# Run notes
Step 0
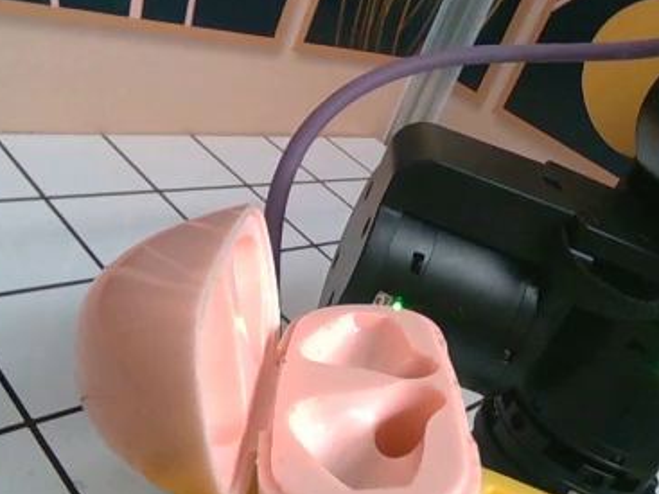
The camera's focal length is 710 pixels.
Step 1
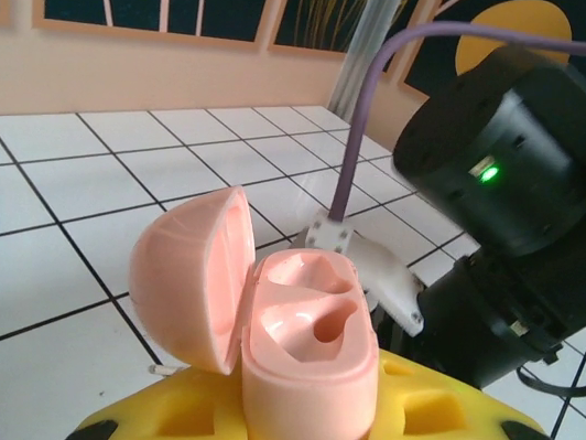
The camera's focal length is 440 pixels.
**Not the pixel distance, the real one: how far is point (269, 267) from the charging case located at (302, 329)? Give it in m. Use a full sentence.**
Taking depth into account, point (269, 267) and the charging case located at (302, 329) are 0.017 m apart.

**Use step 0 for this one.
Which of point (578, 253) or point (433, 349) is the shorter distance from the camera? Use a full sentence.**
Between point (578, 253) and point (433, 349), the one more in the foreground is point (433, 349).

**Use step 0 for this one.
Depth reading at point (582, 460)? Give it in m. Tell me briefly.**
Point (582, 460) sits 0.220 m from the camera.

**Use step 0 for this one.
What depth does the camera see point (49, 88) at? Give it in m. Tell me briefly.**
Point (49, 88) appears at a camera distance of 0.594 m.

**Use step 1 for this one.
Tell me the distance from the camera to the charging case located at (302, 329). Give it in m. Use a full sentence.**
The z-distance from the camera to the charging case located at (302, 329) is 0.074 m.

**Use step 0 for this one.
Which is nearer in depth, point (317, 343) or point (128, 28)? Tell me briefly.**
Depth-wise, of point (317, 343) and point (128, 28), the nearer is point (317, 343).

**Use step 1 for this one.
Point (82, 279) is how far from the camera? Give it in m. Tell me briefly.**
Looking through the camera, point (82, 279) is about 0.343 m away.

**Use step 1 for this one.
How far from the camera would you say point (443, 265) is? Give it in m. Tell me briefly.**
The depth of point (443, 265) is 0.544 m.

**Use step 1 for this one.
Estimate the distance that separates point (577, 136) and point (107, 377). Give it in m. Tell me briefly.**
The distance separating point (577, 136) and point (107, 377) is roughly 0.293 m.

